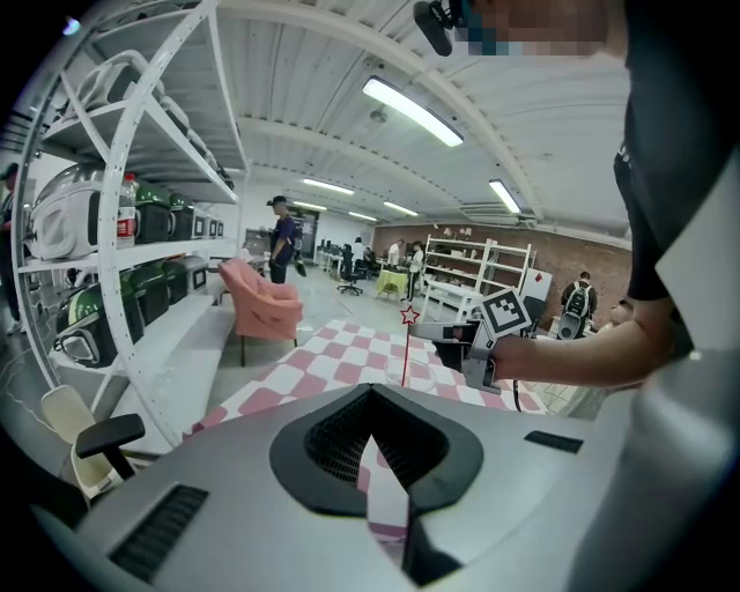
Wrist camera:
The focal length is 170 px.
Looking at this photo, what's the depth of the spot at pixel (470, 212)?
around 12.6 feet
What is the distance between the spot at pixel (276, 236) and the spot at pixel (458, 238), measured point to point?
around 14.0 feet
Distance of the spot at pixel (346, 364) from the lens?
around 1.6 feet
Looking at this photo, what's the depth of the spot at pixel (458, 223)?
around 14.8 feet
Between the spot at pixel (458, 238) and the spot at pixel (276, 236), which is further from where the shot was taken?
the spot at pixel (458, 238)
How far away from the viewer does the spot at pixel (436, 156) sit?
around 7.6 feet
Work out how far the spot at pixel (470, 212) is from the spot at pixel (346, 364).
around 16.1 feet
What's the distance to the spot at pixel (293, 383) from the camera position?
around 1.2 feet
